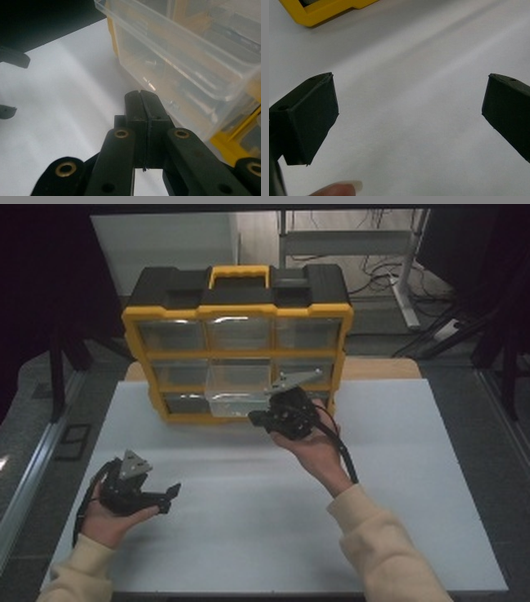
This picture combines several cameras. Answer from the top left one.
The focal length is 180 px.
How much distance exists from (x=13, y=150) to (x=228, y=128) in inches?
11.89

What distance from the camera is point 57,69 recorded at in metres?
0.36

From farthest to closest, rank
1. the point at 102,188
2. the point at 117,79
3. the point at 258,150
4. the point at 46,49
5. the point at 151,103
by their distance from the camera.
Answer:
the point at 46,49, the point at 117,79, the point at 258,150, the point at 151,103, the point at 102,188

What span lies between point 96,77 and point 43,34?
24.3 centimetres

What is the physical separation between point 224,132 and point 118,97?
16.9 cm

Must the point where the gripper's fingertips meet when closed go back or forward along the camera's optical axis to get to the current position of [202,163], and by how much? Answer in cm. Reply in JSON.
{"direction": "back", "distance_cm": 5.5}

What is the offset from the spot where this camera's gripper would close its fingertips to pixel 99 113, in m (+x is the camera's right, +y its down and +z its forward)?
(-0.057, 0.019, 0.180)

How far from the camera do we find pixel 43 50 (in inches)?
15.50

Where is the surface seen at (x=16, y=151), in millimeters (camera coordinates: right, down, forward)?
(-170, 80, 257)

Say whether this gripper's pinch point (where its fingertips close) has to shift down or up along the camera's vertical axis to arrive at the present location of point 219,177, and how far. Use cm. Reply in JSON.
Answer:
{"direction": "down", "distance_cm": 1.6}

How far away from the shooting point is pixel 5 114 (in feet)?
0.67

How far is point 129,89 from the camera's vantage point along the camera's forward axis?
32.0cm

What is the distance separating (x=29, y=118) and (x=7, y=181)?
0.10 metres

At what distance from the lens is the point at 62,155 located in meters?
0.25

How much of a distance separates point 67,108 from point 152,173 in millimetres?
172

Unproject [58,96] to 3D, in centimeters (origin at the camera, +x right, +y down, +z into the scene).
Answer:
(-13.1, -0.4, 31.5)

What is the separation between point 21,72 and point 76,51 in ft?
0.40

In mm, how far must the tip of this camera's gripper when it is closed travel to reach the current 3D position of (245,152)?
183

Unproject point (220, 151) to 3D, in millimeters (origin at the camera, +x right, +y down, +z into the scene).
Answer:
(122, 73, 246)

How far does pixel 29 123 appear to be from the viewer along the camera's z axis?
0.930 ft

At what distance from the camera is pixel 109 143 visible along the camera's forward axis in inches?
2.66

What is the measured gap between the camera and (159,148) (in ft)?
0.27

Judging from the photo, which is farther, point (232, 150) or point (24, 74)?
point (24, 74)

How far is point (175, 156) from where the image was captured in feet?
0.21

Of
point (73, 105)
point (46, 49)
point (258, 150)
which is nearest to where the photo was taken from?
point (258, 150)
